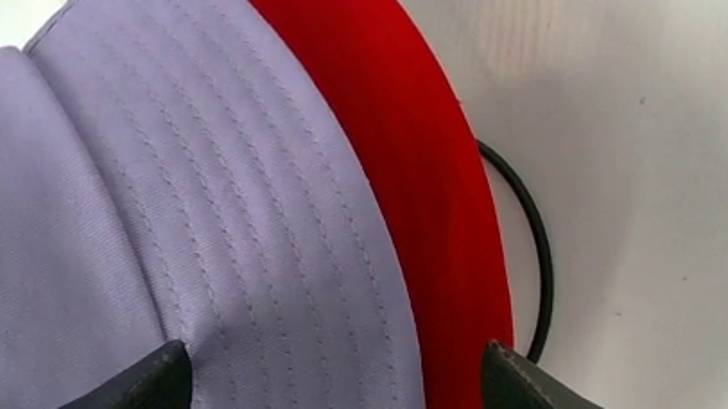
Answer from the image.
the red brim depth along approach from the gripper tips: 3.2 inches.
